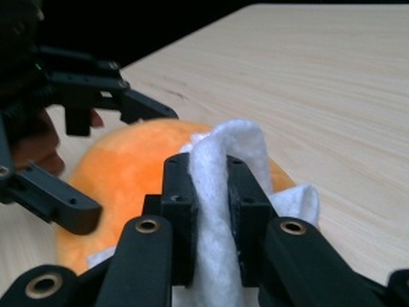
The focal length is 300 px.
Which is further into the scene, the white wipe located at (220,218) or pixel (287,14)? Farther: pixel (287,14)
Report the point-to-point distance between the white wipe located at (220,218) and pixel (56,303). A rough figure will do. Straight line: 5 cm.
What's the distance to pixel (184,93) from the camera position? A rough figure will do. It's 40 cm away.
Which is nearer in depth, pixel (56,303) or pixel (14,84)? That would be pixel (56,303).
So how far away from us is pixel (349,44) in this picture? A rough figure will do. Its depth is about 40 cm.
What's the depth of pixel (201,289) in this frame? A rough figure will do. The camera is 8 cm from pixel (201,289).
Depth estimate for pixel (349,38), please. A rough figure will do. Looks like 42 cm.
